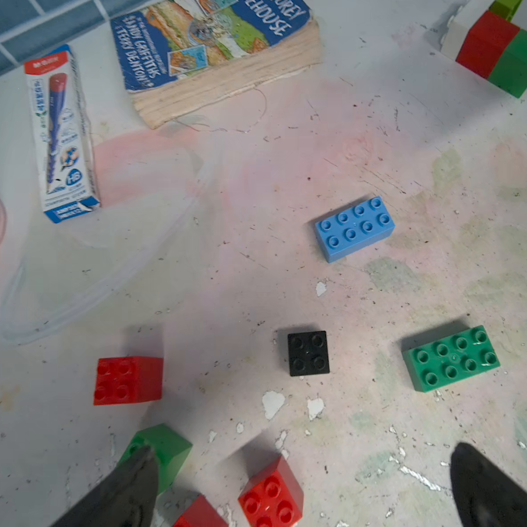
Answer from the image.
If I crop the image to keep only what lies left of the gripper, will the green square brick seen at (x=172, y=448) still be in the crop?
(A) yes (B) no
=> (A)
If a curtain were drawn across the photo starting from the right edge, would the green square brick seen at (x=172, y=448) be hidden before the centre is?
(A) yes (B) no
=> (B)
